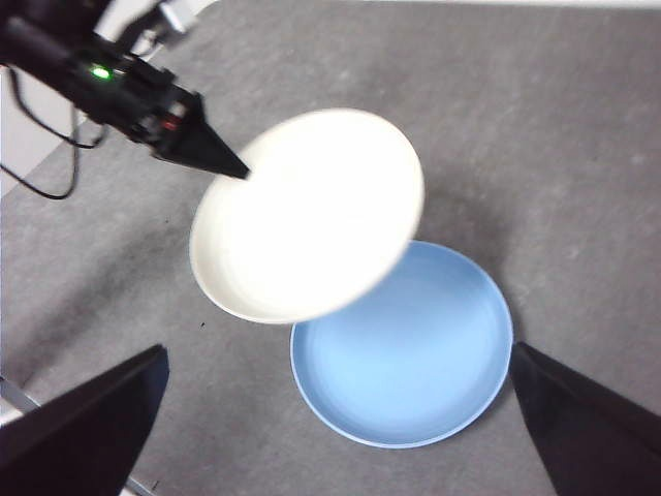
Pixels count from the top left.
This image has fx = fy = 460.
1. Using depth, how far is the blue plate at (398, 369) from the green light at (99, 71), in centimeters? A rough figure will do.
Around 34 centimeters.
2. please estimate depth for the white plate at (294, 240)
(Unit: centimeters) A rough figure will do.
The depth is 39 centimeters.
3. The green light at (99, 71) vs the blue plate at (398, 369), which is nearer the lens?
Going with the green light.
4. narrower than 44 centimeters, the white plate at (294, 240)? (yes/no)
yes
